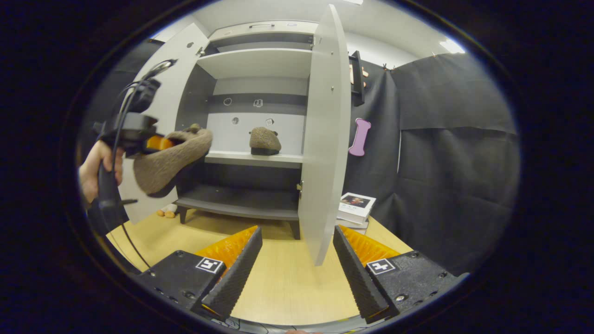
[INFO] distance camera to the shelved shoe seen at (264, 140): 37.8 centimeters
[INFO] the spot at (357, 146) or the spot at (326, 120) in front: the spot at (326, 120)
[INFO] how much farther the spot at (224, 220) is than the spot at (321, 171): 28.6 centimeters
